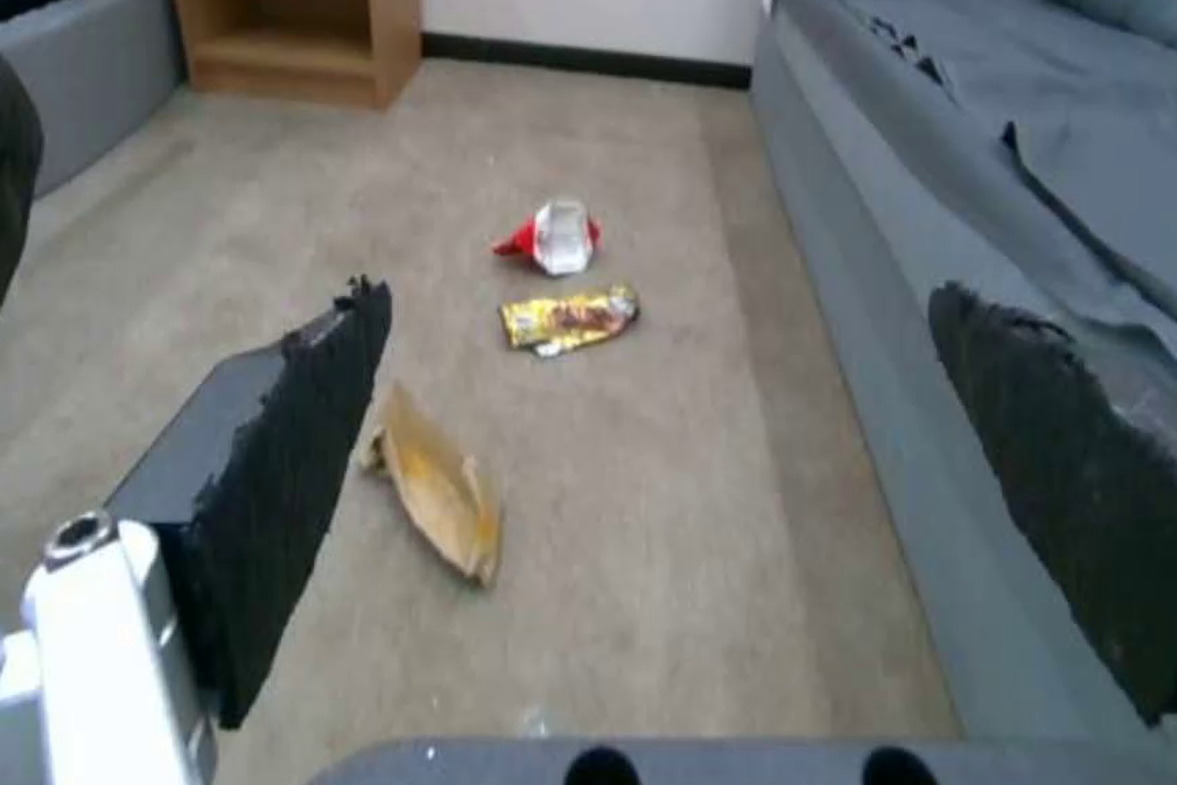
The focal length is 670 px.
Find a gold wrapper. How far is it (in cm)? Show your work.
Location: (552, 325)
Endpoints: (506, 334), (638, 310)
Apparent size = sqrt((638 - 506)**2 + (334 - 310)**2) = 134 px
Real size ~ 18.2 cm
Distance from the camera = focal length * real size / apparent size = 670 * 18.2 / 134 = 91.0 cm
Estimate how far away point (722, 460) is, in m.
0.752
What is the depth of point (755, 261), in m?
1.075
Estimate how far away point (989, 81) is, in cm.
66.2
